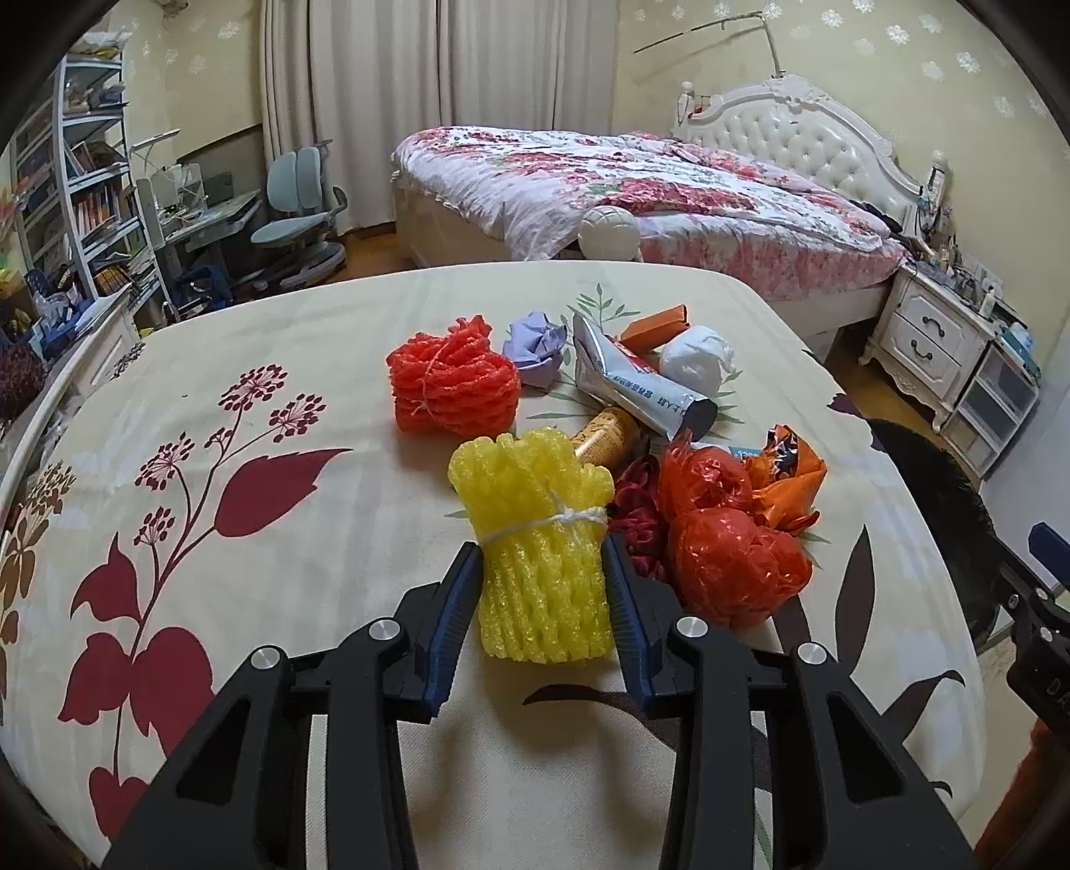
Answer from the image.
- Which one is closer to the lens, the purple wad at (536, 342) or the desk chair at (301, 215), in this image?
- The purple wad, I think.
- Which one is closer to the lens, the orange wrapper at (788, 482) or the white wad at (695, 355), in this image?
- The orange wrapper, I think.
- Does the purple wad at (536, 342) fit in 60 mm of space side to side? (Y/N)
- Y.
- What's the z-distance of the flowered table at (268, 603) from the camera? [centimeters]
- Close to 13.8 cm.
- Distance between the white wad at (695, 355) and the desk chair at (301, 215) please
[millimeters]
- About 2502 mm.
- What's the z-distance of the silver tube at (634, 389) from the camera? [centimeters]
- I'd estimate 17.3 cm.
